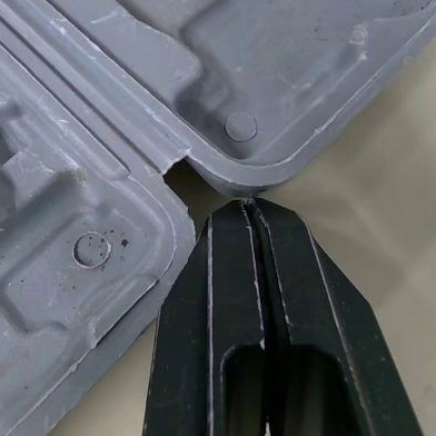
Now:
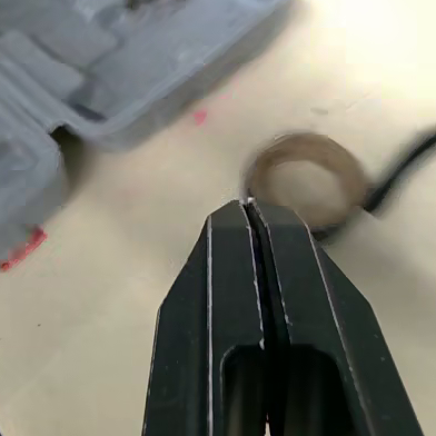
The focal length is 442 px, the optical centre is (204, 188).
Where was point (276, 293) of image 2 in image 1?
on the gripper
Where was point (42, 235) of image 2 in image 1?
out of view
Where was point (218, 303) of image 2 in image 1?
on the gripper
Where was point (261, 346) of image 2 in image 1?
on the gripper
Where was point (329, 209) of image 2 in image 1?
out of view
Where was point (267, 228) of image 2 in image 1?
on the gripper
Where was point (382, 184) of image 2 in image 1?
out of view
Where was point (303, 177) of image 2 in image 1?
out of view
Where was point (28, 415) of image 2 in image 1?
out of view
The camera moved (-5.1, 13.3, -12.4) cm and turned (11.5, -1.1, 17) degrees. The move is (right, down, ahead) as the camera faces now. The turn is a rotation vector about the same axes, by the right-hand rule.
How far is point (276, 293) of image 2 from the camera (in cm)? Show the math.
In image 1: it moves with the camera, so can't triangulate
Depth by eye ≈ 6.4 cm
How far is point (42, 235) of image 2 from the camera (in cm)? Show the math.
In image 1: out of view, so can't triangulate
Depth by eye ≈ 15.9 cm
